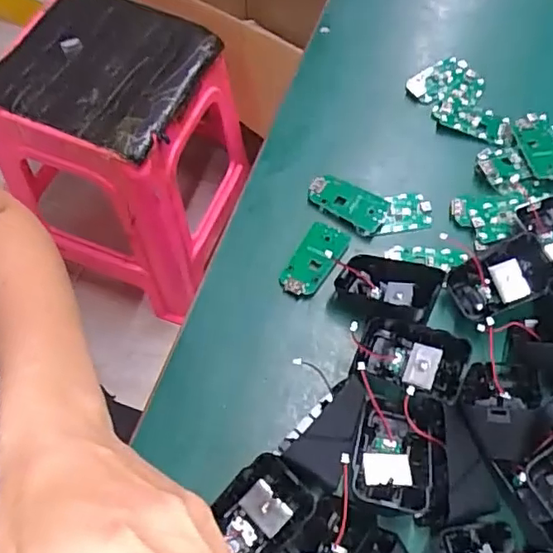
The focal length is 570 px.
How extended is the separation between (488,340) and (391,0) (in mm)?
349

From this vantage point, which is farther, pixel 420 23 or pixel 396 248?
pixel 420 23

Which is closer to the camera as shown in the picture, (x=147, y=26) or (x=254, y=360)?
(x=254, y=360)

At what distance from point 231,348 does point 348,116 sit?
23.7 cm

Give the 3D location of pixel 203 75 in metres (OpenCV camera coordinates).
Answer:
(-0.114, -0.311, 0.885)

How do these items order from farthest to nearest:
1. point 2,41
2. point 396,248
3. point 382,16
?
point 2,41, point 382,16, point 396,248

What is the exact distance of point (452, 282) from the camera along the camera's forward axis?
1.368 ft

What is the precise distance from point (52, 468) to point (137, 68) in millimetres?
770

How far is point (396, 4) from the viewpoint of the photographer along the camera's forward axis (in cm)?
54.9

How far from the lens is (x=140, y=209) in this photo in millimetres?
895

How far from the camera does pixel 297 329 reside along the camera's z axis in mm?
409

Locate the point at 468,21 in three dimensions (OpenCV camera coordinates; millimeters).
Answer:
(204, -269, 605)

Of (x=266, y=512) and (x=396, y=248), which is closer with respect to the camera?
(x=266, y=512)

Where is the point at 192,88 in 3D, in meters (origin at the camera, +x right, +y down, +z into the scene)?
(-0.130, -0.291, 0.883)

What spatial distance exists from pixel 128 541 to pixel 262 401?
20.1cm

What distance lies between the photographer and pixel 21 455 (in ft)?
0.72

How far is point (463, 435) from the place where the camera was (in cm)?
34.1

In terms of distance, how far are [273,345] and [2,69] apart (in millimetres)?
689

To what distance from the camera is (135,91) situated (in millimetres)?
852

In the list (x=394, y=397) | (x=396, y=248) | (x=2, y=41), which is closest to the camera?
(x=394, y=397)

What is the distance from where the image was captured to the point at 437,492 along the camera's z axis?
357 mm

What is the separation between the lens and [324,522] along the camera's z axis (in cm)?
34.2

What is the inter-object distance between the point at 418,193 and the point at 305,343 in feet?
0.51
